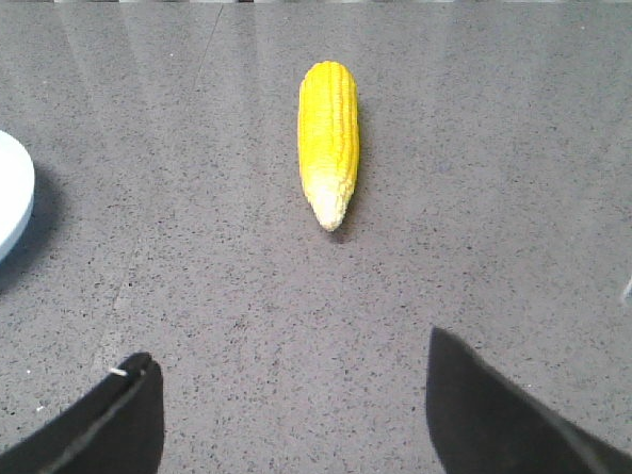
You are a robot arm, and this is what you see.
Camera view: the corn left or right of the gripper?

right

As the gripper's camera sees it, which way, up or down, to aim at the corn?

up

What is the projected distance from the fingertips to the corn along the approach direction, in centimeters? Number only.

32.5

